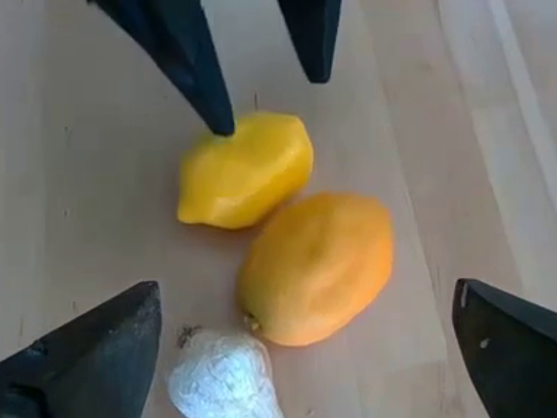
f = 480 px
**Looking at this frame, how far are the fingertips from the garlic located at (224, 386) (m)?**
approximately 0.086 m

